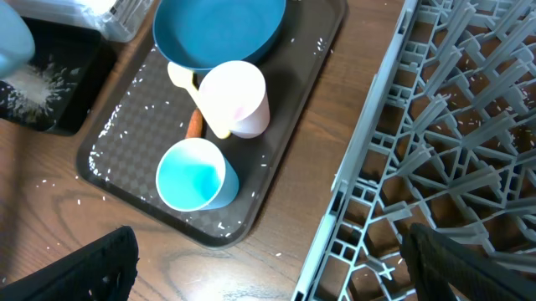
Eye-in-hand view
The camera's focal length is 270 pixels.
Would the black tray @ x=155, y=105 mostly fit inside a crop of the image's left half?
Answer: Yes.
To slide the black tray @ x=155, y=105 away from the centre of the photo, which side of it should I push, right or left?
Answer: Right.
